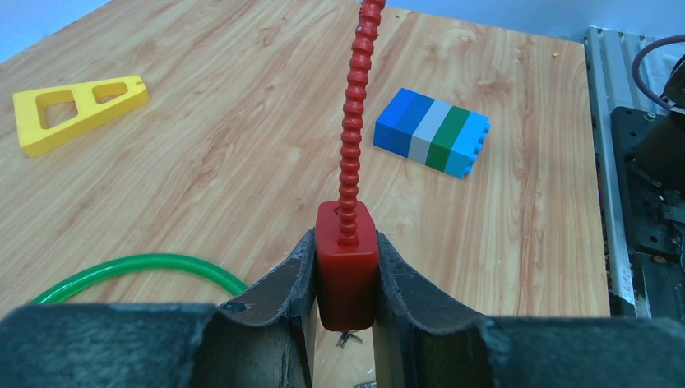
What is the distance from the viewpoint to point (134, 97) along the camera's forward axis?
0.393 m

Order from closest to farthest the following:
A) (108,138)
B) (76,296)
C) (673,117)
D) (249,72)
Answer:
1. (76,296)
2. (673,117)
3. (108,138)
4. (249,72)

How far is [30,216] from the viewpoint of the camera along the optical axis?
1.016 ft

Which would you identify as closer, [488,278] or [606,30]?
[488,278]

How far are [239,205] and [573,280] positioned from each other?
28.6cm

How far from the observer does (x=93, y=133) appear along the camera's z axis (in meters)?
0.375

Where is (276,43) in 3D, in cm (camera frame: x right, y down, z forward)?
(-9.0, -20.5, 48.9)

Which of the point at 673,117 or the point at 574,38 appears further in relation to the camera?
the point at 574,38

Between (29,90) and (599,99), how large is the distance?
0.677 meters

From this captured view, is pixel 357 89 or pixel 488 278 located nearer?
pixel 357 89

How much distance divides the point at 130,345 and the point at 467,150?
1.059ft

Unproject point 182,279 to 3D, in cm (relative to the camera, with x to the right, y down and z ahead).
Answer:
(-12.4, 6.6, 27.6)

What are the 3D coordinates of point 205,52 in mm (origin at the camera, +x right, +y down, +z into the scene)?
(-181, -187, 473)

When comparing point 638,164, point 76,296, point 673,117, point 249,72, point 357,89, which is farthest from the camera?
point 249,72

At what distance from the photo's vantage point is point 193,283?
274 millimetres

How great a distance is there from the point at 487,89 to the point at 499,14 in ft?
0.705

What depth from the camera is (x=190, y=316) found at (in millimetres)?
34

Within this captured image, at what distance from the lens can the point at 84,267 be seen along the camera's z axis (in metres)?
0.281

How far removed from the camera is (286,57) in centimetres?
46.8

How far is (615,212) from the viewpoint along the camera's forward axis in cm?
31.9

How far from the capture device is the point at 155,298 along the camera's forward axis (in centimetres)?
26.6

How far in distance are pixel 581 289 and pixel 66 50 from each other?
0.640 metres

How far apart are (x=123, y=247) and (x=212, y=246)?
0.237ft
